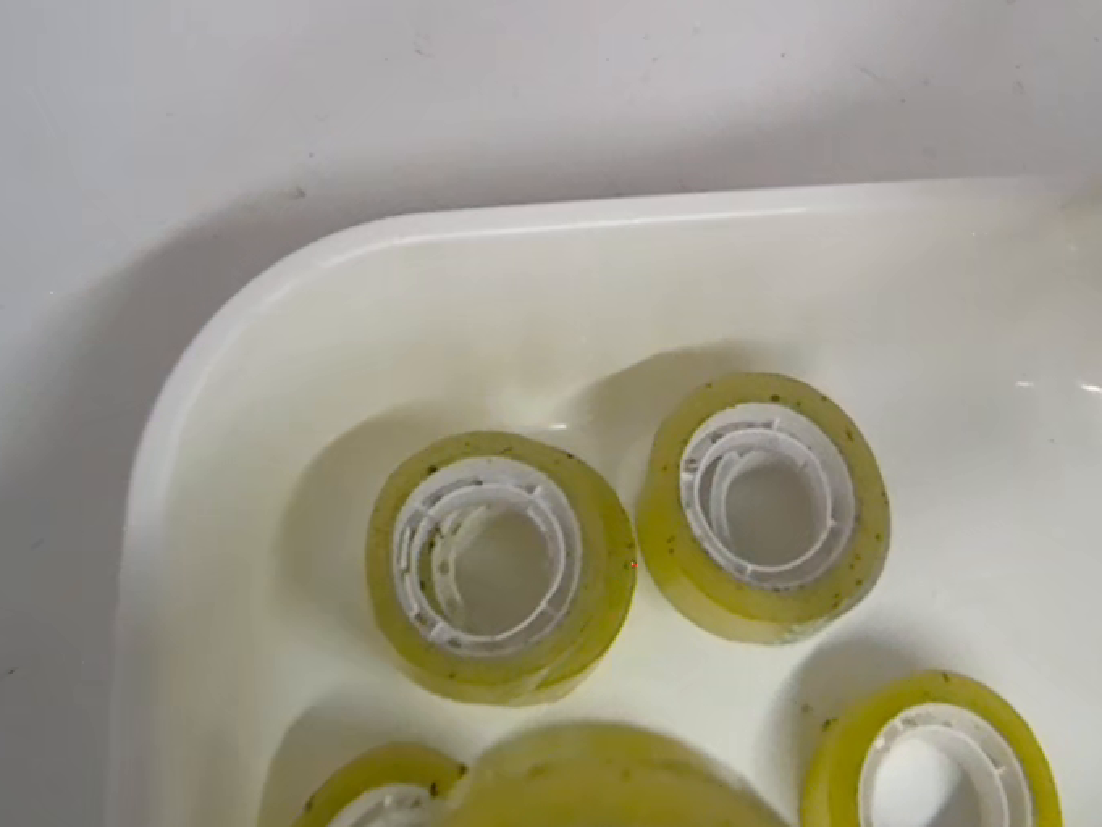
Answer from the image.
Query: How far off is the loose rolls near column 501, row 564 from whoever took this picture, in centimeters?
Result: Roughly 21.2 cm.
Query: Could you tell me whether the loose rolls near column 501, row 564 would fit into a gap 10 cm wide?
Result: Yes
